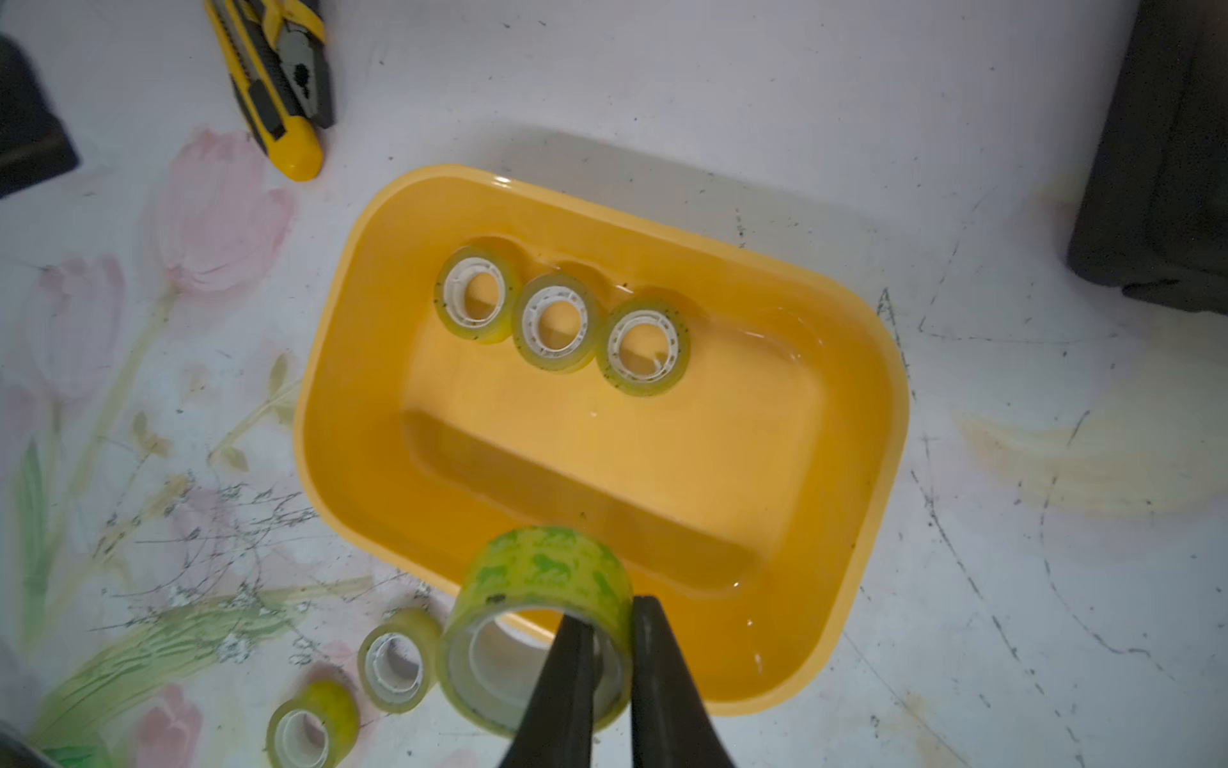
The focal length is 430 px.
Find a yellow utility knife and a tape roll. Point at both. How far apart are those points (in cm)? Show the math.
Yellow utility knife: at (283, 132), depth ≈ 26.5 cm
Tape roll: at (398, 651), depth ≈ 25.6 cm
Difference in the image plane ≈ 30.3 cm
Depth difference = 26.5 − 25.6 = 0.9 cm
Straight-line distance = √(difference in the image plane² + depth difference²) = √(30.3² + 0.9²) = 30.3 cm
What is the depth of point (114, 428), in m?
0.298
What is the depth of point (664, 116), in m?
0.243
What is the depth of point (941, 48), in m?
0.220
